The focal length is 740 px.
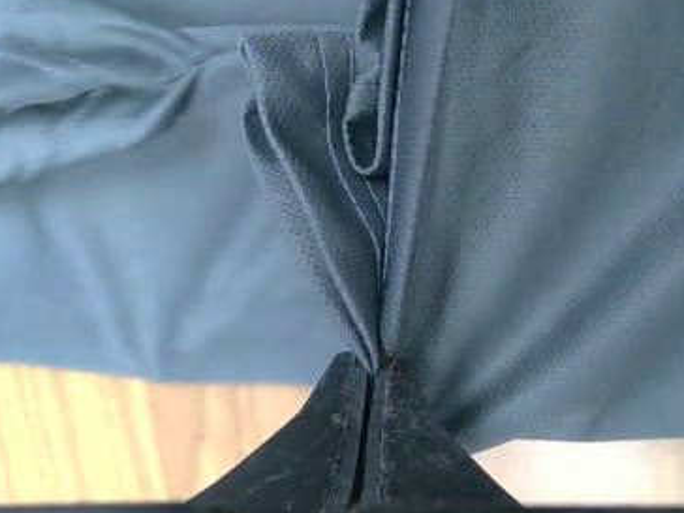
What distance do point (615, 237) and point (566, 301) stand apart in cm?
1.9

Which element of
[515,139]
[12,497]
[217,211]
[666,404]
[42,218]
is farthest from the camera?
[12,497]

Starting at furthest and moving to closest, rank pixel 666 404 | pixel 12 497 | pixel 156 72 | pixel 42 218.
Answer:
1. pixel 12 497
2. pixel 42 218
3. pixel 156 72
4. pixel 666 404

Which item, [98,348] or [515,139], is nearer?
[515,139]

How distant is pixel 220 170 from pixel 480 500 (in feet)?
0.577

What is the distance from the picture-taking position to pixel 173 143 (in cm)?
23.5

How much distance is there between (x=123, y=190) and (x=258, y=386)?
0.258ft

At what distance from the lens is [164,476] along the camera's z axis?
0.270 m

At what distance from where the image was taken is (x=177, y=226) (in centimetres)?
24.6

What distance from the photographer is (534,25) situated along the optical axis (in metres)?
0.151

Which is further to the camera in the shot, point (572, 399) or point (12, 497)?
point (12, 497)

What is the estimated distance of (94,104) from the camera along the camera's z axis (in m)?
0.226

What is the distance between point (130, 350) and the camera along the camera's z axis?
26.5 cm

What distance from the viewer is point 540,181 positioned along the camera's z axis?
0.158m

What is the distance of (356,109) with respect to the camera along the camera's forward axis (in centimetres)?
15.6

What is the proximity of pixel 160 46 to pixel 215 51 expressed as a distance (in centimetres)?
1.5

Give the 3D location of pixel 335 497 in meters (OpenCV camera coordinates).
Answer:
(-0.001, 0.026, 0.078)

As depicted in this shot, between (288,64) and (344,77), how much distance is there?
0.54 inches

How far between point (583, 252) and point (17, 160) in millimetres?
179

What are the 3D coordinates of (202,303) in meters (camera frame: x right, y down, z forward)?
(-0.046, 0.016, 0.250)

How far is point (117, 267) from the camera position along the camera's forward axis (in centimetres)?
25.7

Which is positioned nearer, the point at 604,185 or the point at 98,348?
the point at 604,185

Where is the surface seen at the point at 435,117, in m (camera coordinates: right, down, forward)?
(0.019, -0.028, 0.147)
